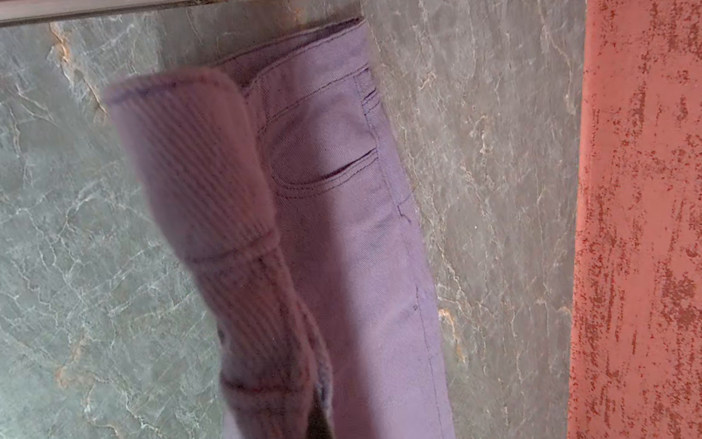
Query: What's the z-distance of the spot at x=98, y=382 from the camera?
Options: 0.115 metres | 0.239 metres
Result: 0.239 metres
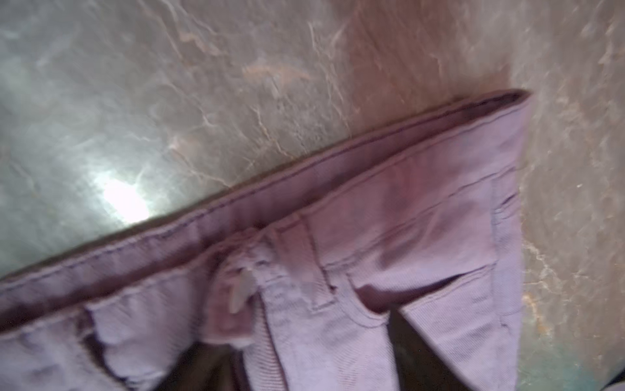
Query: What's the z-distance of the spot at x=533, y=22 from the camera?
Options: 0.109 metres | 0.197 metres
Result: 0.109 metres
